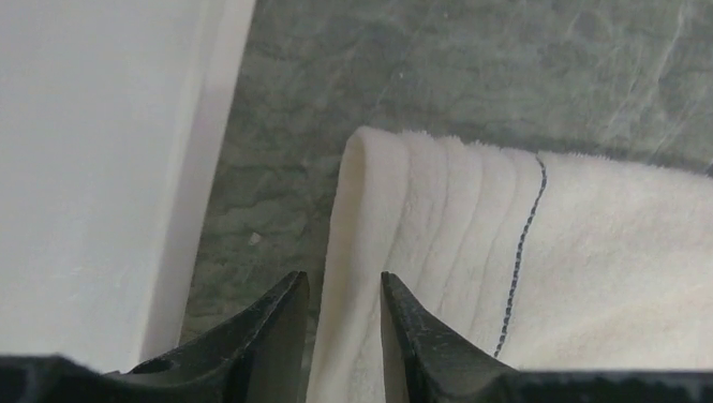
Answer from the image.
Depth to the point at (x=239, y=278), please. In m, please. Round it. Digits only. 0.17
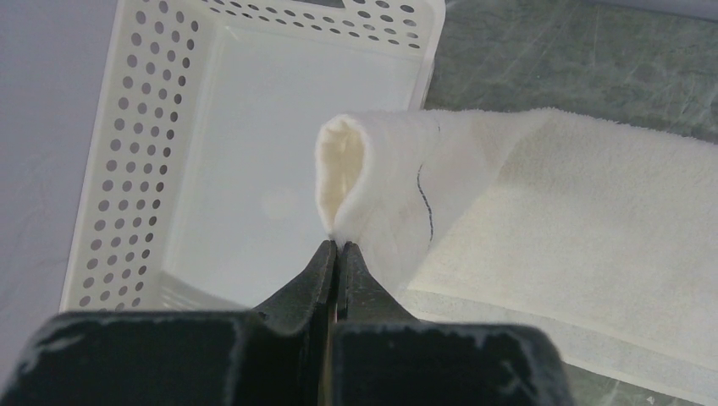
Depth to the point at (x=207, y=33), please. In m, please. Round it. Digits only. 0.30
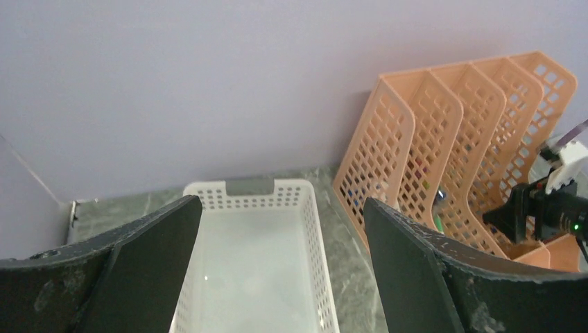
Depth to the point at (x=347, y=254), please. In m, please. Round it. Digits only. 0.53
